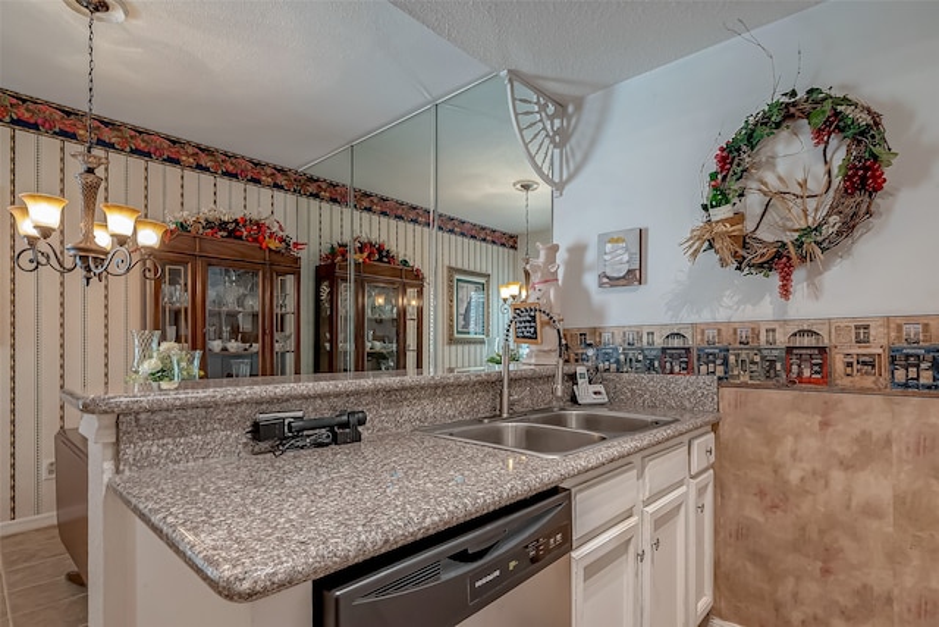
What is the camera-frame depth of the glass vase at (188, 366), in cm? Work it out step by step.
Edge pixels: (170, 356), (201, 356)
Actual size across the line of sight ≈ 12.5 cm
Size in pixels = 201 − 170 = 31 px
Focal length ≈ 480 px
Distance = focal length × actual size ÷ size in pixels = 480 × 12.5 ÷ 31 = 193.5 cm
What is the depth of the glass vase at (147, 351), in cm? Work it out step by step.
Edge pixels: (137, 330), (137, 372)
Actual size across the line of sight ≈ 18.5 cm
Size in pixels = 372 − 330 = 42 px
Distance = focal length × actual size ÷ size in pixels = 480 × 18.5 ÷ 42 = 211.4 cm
